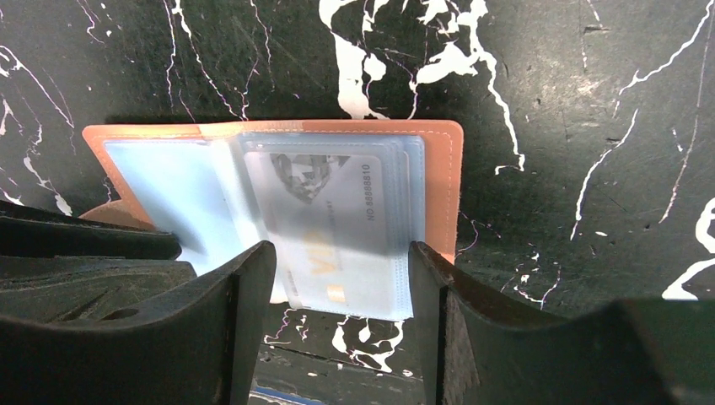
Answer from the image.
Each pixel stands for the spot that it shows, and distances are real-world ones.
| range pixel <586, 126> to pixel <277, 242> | 12.7 centimetres |
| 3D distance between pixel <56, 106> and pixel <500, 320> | 19.6 centimetres |
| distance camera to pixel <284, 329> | 22.7 centimetres |
